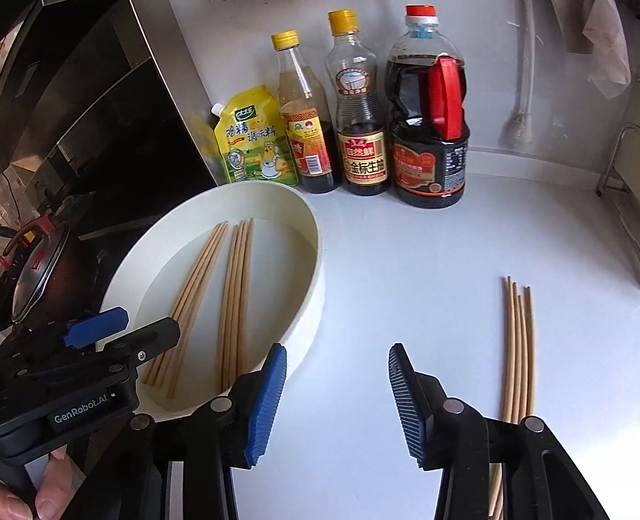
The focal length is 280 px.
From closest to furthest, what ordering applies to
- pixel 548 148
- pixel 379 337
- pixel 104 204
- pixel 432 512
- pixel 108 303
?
pixel 432 512 → pixel 379 337 → pixel 108 303 → pixel 548 148 → pixel 104 204

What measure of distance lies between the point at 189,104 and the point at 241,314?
0.330m

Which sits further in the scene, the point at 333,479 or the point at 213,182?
the point at 213,182

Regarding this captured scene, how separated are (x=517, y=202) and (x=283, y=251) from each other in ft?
1.097

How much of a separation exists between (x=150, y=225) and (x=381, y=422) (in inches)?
22.68

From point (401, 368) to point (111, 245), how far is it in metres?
0.697

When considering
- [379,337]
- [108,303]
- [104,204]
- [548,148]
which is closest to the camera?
[379,337]

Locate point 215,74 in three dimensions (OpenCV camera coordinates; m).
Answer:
(-0.169, -0.301, 0.354)

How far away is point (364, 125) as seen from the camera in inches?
12.40

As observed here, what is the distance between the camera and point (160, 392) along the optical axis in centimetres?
23.8

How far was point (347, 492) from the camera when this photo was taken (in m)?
0.168

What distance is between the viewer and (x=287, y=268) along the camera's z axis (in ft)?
1.005

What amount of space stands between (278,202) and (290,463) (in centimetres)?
28.2

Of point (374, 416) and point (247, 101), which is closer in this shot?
point (374, 416)

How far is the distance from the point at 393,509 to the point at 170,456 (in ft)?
0.640

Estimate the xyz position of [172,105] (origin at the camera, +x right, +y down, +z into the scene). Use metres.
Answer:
(-0.216, -0.229, 0.322)

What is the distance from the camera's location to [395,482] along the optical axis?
0.165m

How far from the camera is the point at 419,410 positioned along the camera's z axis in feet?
0.230

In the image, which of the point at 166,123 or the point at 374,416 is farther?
the point at 166,123

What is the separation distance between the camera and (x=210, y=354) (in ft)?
0.851

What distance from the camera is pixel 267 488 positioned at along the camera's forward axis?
0.592 feet

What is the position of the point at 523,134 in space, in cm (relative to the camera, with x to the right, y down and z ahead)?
(28.8, -19.3, 29.7)

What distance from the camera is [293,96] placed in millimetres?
313
